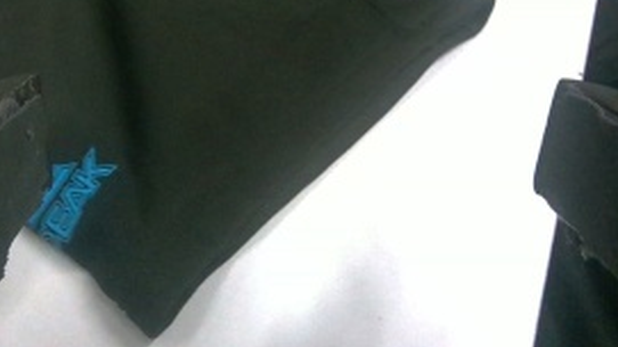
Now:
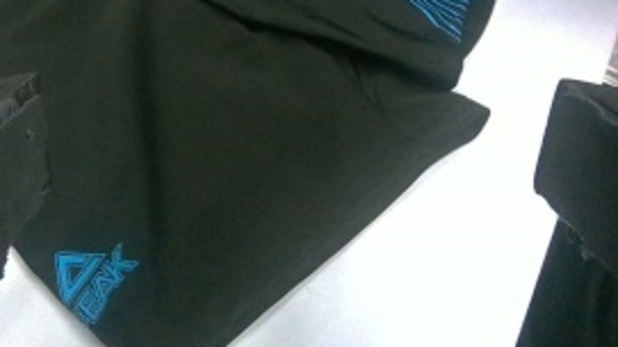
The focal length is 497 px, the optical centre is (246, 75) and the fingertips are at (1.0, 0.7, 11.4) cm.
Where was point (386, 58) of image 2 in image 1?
out of view
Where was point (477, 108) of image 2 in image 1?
out of view
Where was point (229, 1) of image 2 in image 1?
out of view
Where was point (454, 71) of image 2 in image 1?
out of view
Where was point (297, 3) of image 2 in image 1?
out of view
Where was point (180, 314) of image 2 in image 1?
[173, 222]
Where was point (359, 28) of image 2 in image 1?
out of view
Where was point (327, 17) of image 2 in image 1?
out of view
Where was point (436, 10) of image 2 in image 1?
out of view
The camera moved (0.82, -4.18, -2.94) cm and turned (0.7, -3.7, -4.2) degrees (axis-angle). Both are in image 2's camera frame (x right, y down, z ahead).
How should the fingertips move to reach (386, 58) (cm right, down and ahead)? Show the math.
Same point in image 1: out of view, so can't triangulate
Estimated depth ≈ 26.8 cm
Right of the camera = (x − centre x) × depth ÷ focal length = (386 − 246) × 26.8 ÷ 497 = 7.5 cm
Down from the camera = (y − centre y) × depth ÷ focal length = (58 − 75) × 26.8 ÷ 497 = -0.9 cm
From the fingertips = (right, down, depth) − fingertips = (7.5, -0.9, 26.8) − (1.0, 0.7, 11.4) = (6.5, -1.6, 15.4) cm
Would closing now pinch that exact spot? no
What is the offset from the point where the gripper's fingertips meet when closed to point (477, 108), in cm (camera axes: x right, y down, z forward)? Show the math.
Same point in image 1: out of view, so can't triangulate
Estimated depth ≈ 25.5 cm
Right of the camera = (x − centre x) × depth ÷ focal length = (477 − 246) × 25.5 ÷ 497 = 11.9 cm
Down from the camera = (y − centre y) × depth ÷ focal length = (108 − 75) × 25.5 ÷ 497 = 1.7 cm
From the fingertips = (right, down, depth) − fingertips = (11.9, 1.7, 25.5) − (1.0, 0.7, 11.4) = (10.9, 1.0, 14.1) cm
Would closing now pinch that exact spot? no
